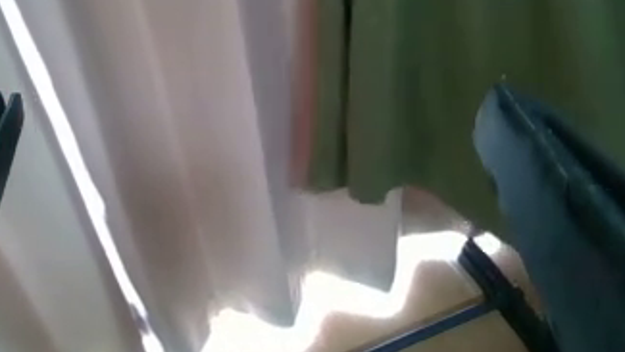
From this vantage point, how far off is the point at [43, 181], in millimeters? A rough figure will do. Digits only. 618
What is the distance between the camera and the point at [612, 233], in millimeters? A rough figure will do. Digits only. 122
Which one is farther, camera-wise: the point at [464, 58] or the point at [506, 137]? point at [464, 58]
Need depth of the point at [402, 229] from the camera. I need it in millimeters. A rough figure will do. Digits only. 1081
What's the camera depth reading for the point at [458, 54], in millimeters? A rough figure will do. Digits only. 580
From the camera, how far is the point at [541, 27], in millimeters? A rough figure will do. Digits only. 517
